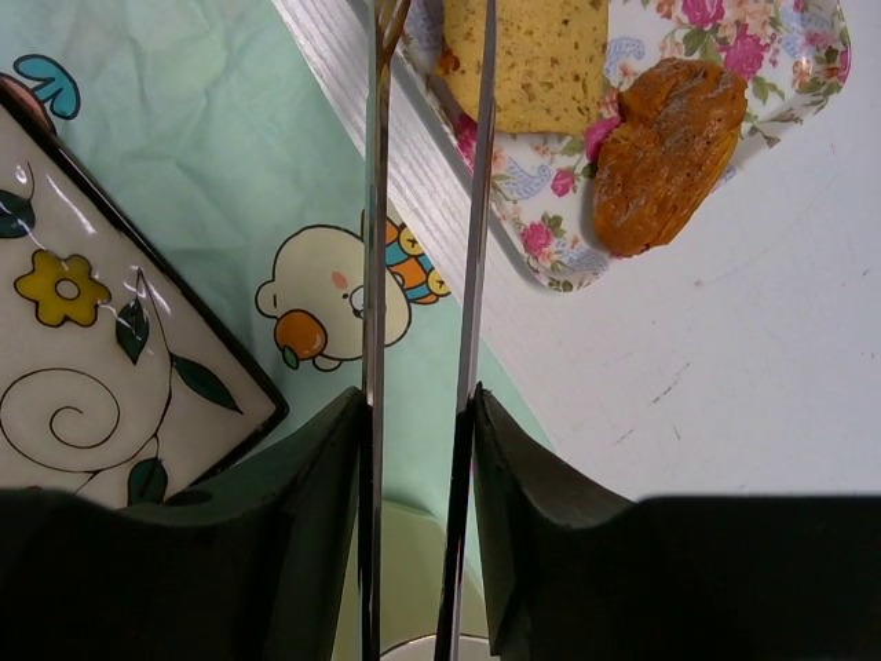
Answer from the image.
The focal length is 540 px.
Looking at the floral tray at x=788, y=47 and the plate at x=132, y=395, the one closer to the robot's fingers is the plate.
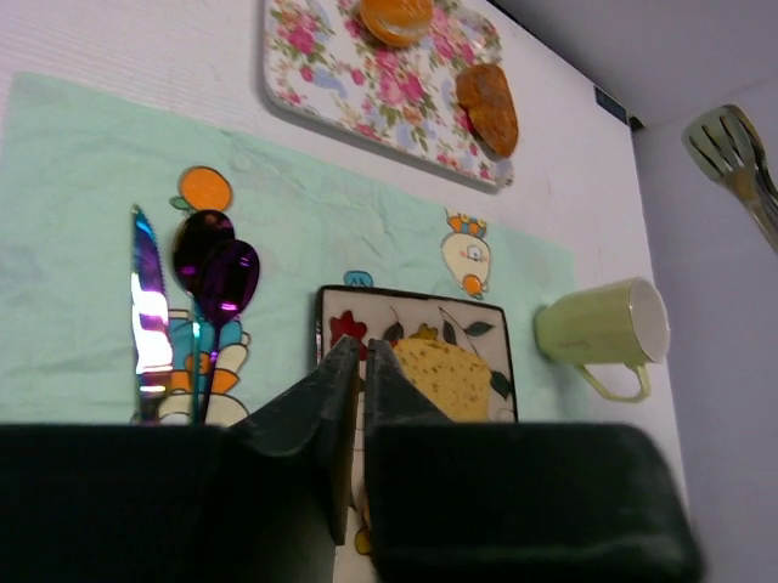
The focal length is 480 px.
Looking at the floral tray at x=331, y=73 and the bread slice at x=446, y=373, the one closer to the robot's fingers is the bread slice.
